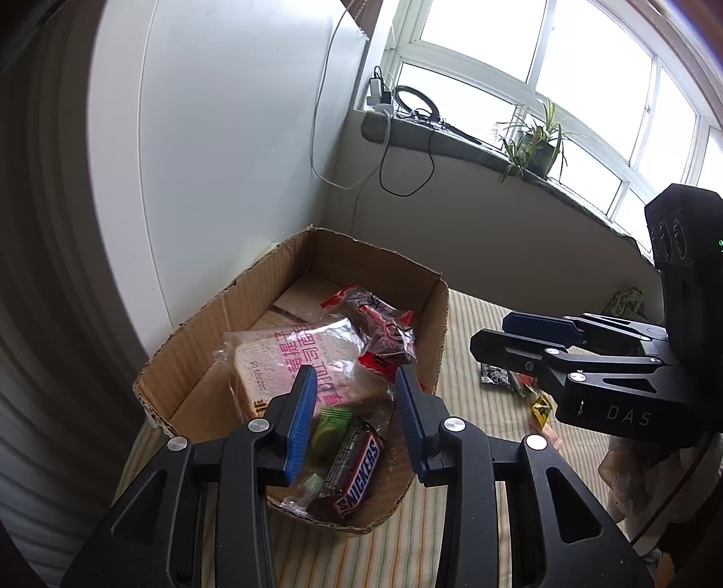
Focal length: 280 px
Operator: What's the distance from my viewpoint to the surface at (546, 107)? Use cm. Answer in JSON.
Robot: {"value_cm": 55.5}
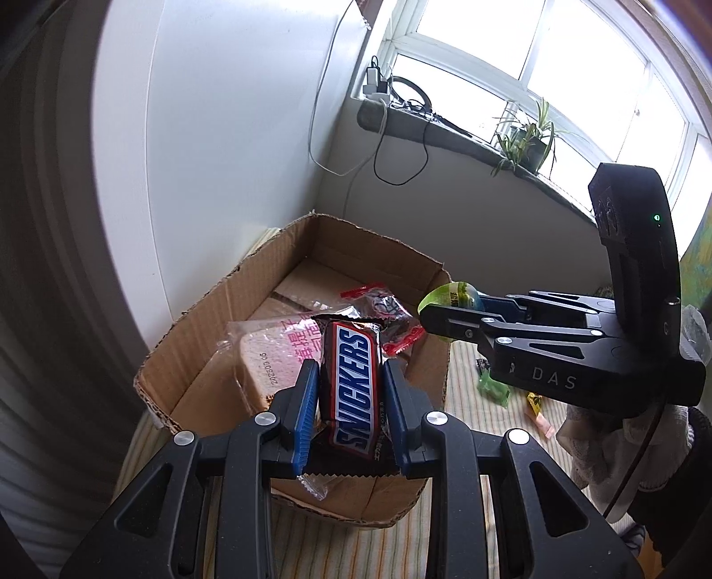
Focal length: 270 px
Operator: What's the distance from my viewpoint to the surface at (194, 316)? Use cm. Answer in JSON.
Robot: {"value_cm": 15.9}
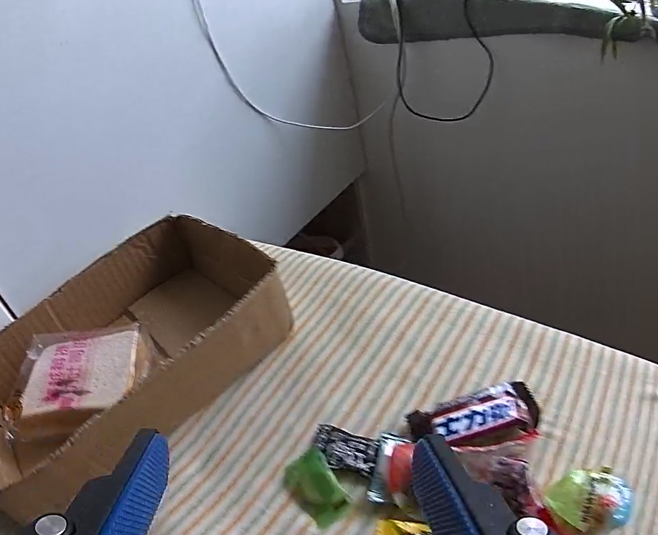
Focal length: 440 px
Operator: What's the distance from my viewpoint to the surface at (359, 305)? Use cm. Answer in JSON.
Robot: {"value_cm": 34.4}
